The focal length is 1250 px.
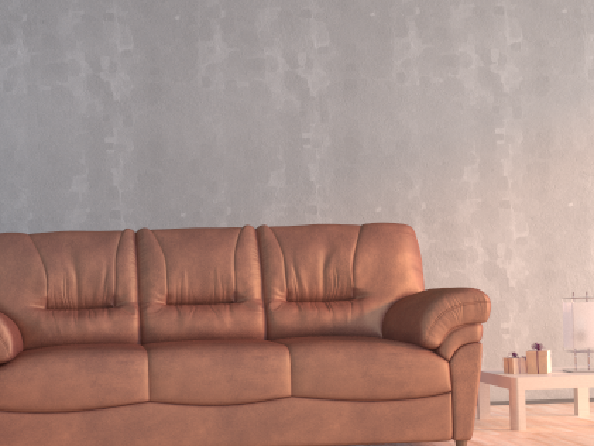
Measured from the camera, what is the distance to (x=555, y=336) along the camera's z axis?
6938 millimetres

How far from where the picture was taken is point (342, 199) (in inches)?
267

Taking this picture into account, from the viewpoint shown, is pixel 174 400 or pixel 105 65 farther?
pixel 105 65

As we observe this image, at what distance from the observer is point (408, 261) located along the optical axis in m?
5.78

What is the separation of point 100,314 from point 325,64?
210cm

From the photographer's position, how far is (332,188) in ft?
22.2

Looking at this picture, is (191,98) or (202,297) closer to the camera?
(202,297)

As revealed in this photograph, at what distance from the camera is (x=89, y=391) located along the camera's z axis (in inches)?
188

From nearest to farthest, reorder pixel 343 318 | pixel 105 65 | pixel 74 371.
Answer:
pixel 74 371 → pixel 343 318 → pixel 105 65

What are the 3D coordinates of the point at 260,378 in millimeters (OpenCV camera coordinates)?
(-144, 610, 4886)

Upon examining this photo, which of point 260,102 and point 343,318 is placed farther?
point 260,102

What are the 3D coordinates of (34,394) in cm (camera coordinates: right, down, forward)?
(-101, 66, 473)

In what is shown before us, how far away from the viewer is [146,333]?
543 centimetres

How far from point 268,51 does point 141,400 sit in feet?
8.36

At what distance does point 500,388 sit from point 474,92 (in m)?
1.60

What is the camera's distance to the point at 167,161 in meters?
6.63

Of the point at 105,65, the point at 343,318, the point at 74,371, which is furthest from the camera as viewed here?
the point at 105,65

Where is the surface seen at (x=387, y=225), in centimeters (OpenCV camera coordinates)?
(41, 1, 588)

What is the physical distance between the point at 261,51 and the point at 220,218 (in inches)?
36.1

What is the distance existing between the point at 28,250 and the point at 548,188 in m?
2.94

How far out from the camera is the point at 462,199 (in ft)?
22.6

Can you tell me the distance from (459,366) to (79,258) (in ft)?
5.68

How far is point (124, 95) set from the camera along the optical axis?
6.61 m
